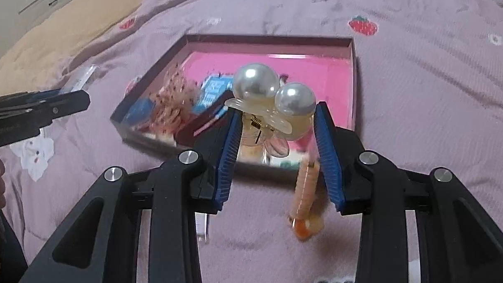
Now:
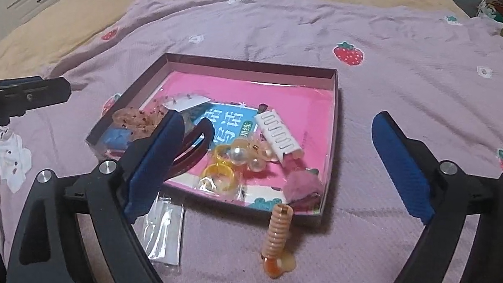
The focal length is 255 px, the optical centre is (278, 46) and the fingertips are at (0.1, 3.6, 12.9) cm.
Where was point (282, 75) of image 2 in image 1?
[300, 46]
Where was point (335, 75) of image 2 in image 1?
[351, 43]
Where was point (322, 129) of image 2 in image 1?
[343, 93]
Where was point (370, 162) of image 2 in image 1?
[390, 119]
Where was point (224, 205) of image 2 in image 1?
[249, 170]
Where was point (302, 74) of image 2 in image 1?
[320, 45]
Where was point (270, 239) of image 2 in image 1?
[297, 201]
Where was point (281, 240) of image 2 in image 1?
[308, 201]
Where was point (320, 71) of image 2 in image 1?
[337, 41]
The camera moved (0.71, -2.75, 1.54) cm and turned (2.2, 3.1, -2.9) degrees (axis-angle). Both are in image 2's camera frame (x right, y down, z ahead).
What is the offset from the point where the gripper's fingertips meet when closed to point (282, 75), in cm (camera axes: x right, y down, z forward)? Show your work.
In image 1: (300, 46)
Lens distortion: small
With the camera's turn undone = (300, 46) rotated by (-2.2, -3.1, 2.9) degrees = (286, 57)
Shift in y = 57 - 75 = -18 px
Pixels from centre = 57 - 46 = 11 px
Depth = (focal length * move down - pixels from centre * move ahead) / shift = (255 * (-2.75) - 11 * 1.54) / (-18) = (-701.25 - 16.94) / (-18) = -718.19 / (-18) = 39.9 cm
Right of the camera = (x - centre x) * depth / focal length = (282 - 278) * 39.9 / 255 = 0.6 cm
Down from the camera = (y - centre y) * depth / focal length = (75 - 46) * 39.9 / 255 = 4.5 cm
Offset = (right, down, depth) - fingertips = (0.6, 4.5, 39.9) - (0.1, 3.6, 12.9) = (0.5, 0.9, 27.0) cm
Between the fingers? no
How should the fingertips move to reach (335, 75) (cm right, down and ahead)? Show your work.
In image 1: (351, 43)
Lens distortion: small
With the camera's turn undone = (351, 43) rotated by (-2.2, -3.1, 2.9) degrees = (336, 56)
Shift in y = 56 - 75 = -19 px
Pixels from centre = 56 - 46 = 10 px
Depth = (focal length * move down - pixels from centre * move ahead) / shift = (255 * (-2.75) - 10 * 1.54) / (-19) = (-701.25 - 15.4) / (-19) = -716.65 / (-19) = 37.7 cm
Right of the camera ≈ 8.6 cm
Down from the camera ≈ 4.4 cm
Offset = (right, down, depth) - fingertips = (8.6, 4.4, 37.7) - (0.1, 3.6, 12.9) = (8.5, 0.8, 24.8) cm
Between the fingers? no
